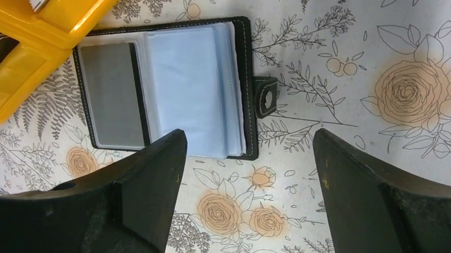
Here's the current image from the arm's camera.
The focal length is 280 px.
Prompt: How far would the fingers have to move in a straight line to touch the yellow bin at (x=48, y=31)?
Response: 156 millimetres.

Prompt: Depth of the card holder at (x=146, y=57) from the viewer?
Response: 211 millimetres.

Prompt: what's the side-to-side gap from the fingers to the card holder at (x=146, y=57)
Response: 78 millimetres left.

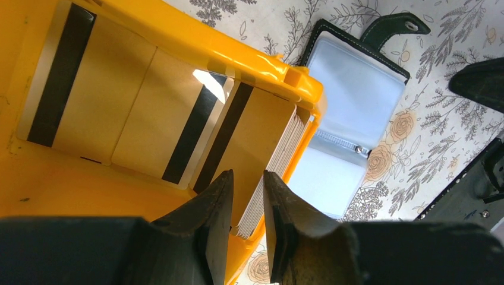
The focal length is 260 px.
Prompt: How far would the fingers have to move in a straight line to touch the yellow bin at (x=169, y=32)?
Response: 86 millimetres.

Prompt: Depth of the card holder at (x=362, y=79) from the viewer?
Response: 203 millimetres.

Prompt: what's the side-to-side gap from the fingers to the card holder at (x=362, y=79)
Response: 90 millimetres right.

